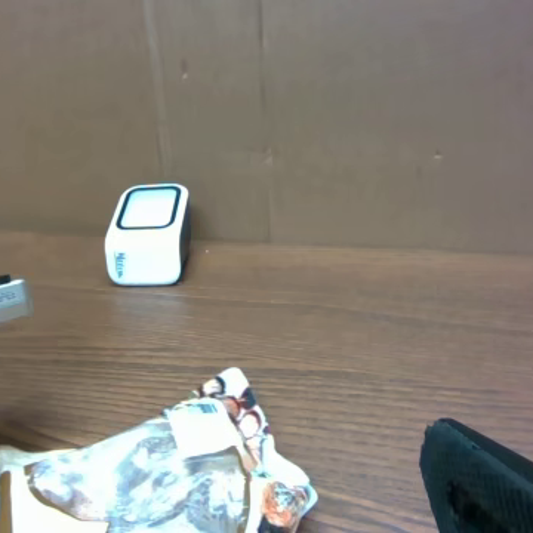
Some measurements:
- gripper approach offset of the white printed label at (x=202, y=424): 17.0 cm
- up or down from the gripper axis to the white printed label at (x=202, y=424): down
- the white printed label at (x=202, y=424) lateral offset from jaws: 0.3 cm right
